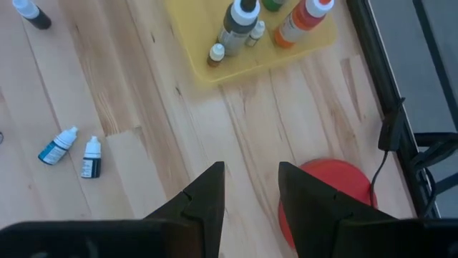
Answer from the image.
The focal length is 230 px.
If I drag the dark white-capped dropper bottle at x=230, y=39 straight away from the small white-capped bottle at x=51, y=154, which way does it move in the image, right or left?
Right
If the wrist camera rolled 180 degrees about its lens axis, on which side of the small white-capped bottle at x=51, y=154 would the dark white-capped dropper bottle at x=230, y=39 appear, left or right?
Left
